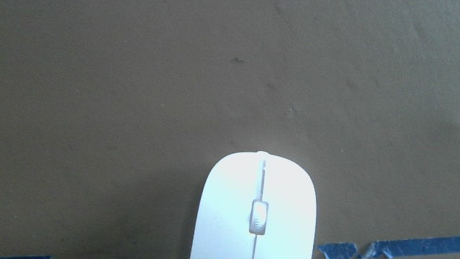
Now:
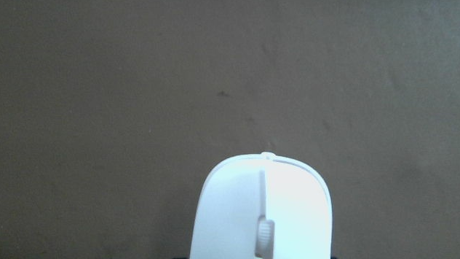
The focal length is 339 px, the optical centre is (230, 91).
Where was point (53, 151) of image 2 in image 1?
[63, 133]
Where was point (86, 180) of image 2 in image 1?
[100, 161]
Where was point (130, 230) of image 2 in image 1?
[151, 210]
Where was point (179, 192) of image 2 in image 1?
[199, 167]
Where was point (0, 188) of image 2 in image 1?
[11, 176]
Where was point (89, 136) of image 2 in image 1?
[100, 115]
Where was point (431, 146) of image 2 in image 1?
out of view
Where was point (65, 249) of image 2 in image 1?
[85, 234]
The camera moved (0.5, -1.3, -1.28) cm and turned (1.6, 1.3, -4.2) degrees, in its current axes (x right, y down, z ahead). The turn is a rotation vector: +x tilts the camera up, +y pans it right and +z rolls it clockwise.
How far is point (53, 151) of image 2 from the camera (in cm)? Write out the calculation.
Same point in image 1: (63, 133)
Lens distortion: small
Corrected for the turn = (63, 133) rotated by (-1.6, -1.3, 4.2) degrees = (50, 130)
Disparity in y = 130 - 151 = -21 px
Pixels from centre = 130 - 91 = 39 px
Depth = (focal length · move down - pixels from centre · move ahead) / disparity = (339 · (-1.3) - 39 · (-1.28)) / (-21) = (-440.7 - (-49.92)) / (-21) = -390.78 / (-21) = 18.6 cm
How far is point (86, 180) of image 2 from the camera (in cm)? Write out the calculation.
Same point in image 1: (100, 161)
Lens distortion: small
Corrected for the turn = (100, 161) rotated by (-1.6, -1.3, 4.2) degrees = (85, 161)
Disparity in y = 161 - 180 = -19 px
Pixels from centre = 161 - 91 = 70 px
Depth = (focal length · move down - pixels from centre · move ahead) / disparity = (339 · (-1.3) - 70 · (-1.28)) / (-19) = (-440.7 - (-89.6)) / (-19) = -351.1 / (-19) = 18.5 cm
